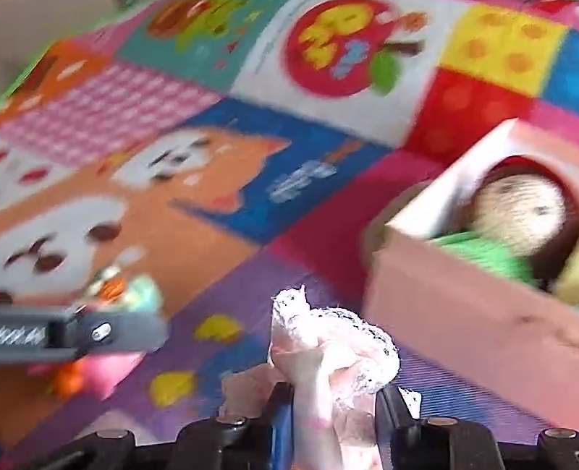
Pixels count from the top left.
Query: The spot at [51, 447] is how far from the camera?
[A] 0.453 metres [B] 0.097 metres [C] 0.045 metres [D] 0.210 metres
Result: D
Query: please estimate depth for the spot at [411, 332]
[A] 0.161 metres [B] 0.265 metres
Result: B
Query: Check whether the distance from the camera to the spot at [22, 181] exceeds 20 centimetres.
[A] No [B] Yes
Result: B
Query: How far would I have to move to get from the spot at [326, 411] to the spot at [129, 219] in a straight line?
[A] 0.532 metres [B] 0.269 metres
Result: B
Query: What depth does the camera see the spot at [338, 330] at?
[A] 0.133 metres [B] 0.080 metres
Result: A
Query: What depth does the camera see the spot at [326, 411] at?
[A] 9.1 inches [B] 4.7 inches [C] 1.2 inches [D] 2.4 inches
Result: B
